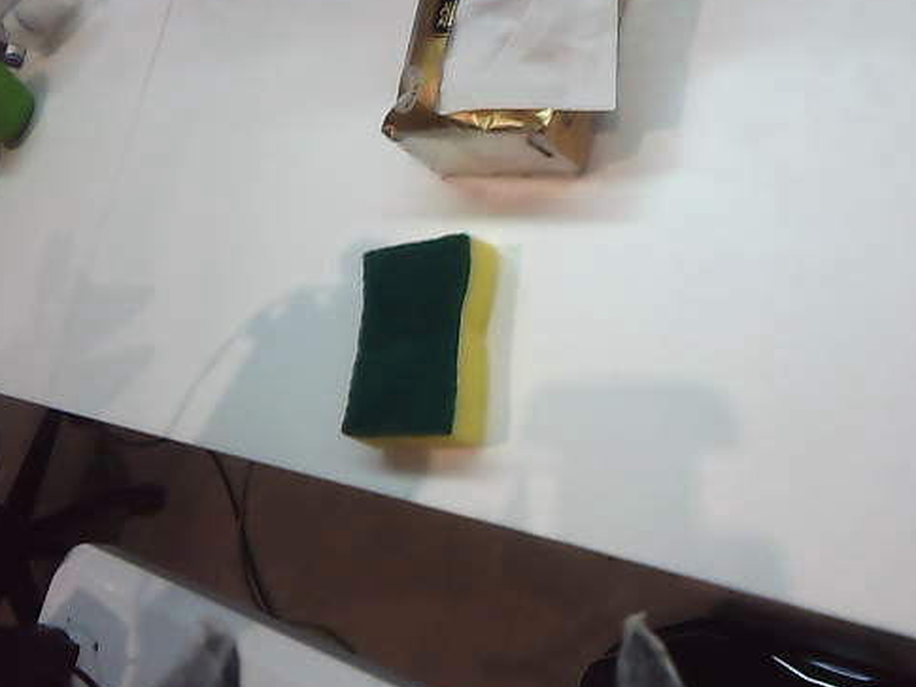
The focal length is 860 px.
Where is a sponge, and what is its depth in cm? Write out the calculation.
Location: (416, 393)
Edges: (412, 445), (429, 240)
Size in the image = sqrt((429 - 412)^2 + (445 - 240)^2) = 206 px
Real size: about 10.4 cm
Depth = focal length * real size / size in the image = 860 * 10.4 / 206 = 43.4 cm
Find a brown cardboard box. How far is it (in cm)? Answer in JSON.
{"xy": [488, 142], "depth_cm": 41.9}
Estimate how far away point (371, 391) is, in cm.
43.4
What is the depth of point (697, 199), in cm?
39.0
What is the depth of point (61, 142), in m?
0.785
